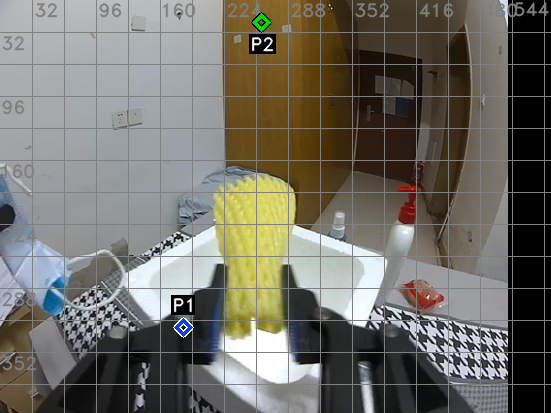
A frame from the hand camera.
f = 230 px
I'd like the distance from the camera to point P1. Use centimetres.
Estimated at 7.0 centimetres.
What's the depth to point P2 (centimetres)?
Point P2 sits about 111.8 centimetres away.
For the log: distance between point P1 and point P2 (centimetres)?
That's roughly 161.3 centimetres.
